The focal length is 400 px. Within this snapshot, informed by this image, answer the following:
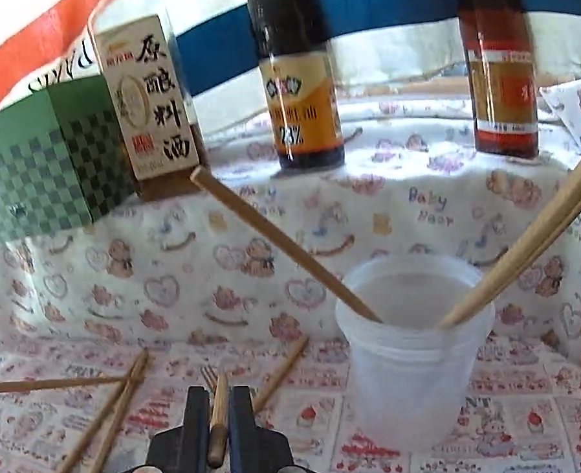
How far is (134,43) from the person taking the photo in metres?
0.286

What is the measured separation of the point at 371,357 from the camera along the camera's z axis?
0.206 m

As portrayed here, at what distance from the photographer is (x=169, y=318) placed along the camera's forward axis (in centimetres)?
36.7

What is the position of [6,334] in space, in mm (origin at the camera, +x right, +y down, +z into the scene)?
(-377, 122, 421)

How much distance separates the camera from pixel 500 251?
11.61 inches

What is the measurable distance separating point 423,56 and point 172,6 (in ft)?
0.734

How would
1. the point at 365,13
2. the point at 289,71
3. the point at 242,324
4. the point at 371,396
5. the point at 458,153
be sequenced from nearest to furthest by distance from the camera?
1. the point at 371,396
2. the point at 365,13
3. the point at 289,71
4. the point at 458,153
5. the point at 242,324

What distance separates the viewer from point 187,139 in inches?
12.85

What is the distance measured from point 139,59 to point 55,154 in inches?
4.24

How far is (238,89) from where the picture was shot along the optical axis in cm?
36.5

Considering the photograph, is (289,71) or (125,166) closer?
(289,71)

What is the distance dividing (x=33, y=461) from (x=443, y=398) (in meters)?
0.310

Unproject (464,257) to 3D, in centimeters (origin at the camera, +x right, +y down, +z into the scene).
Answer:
(14.1, 1.2, 30.0)

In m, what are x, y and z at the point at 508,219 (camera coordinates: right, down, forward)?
(0.176, -0.020, 0.286)

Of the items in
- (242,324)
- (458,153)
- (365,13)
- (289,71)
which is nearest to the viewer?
(365,13)

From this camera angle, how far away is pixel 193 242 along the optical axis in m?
0.335

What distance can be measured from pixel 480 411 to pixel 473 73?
0.269m

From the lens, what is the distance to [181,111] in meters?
0.317

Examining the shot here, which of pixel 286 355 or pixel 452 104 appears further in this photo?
pixel 452 104

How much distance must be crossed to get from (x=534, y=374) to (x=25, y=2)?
0.614 m

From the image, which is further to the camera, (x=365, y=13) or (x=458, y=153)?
(x=458, y=153)

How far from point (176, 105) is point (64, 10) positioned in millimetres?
227

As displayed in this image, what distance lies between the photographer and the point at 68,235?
0.350 metres
